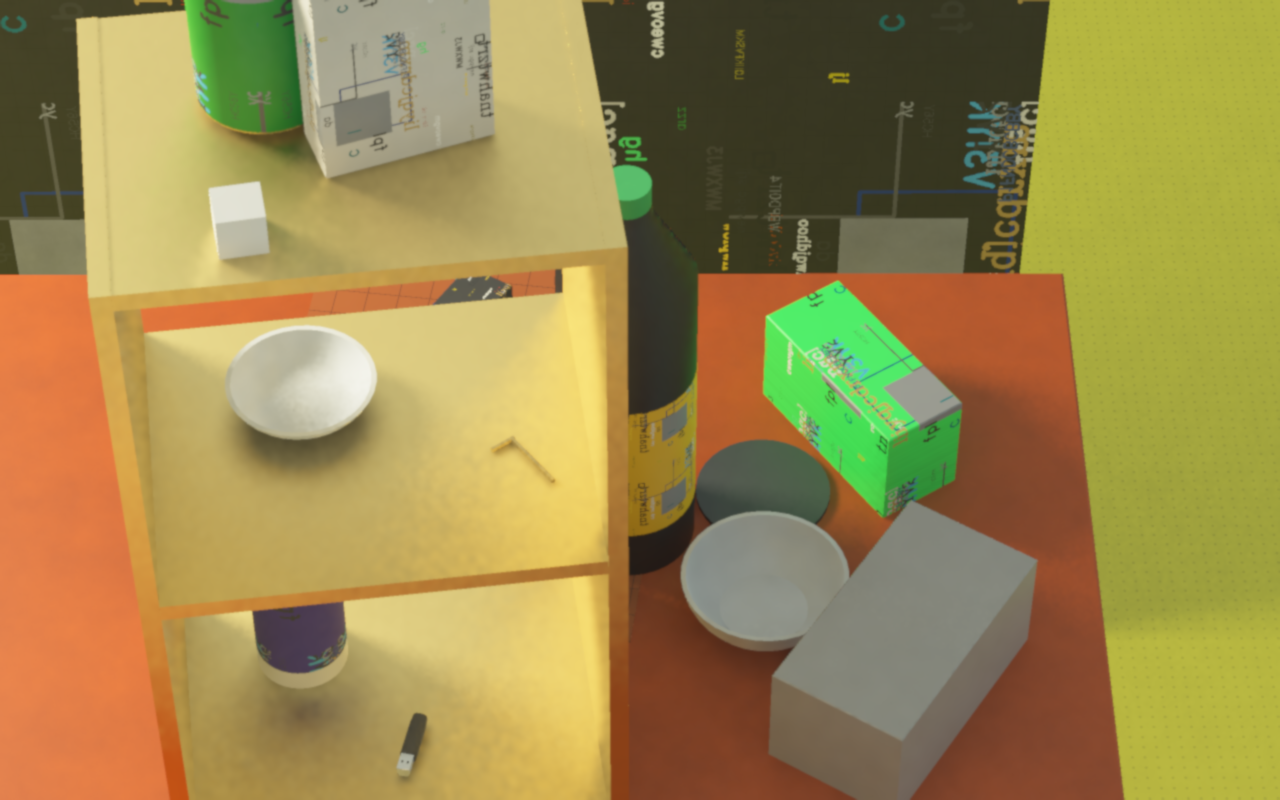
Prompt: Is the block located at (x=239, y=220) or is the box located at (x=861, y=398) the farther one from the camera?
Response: the box

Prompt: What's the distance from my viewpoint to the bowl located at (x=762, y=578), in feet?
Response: approx. 7.6 ft

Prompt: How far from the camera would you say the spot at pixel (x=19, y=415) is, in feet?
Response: approx. 7.9 ft

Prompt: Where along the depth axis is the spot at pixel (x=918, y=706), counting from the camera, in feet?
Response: approx. 7.1 ft

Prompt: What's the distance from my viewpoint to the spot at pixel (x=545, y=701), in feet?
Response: approx. 7.3 ft

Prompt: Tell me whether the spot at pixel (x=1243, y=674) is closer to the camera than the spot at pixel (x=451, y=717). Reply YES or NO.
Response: NO

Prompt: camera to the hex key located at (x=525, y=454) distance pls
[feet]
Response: approx. 6.7 ft

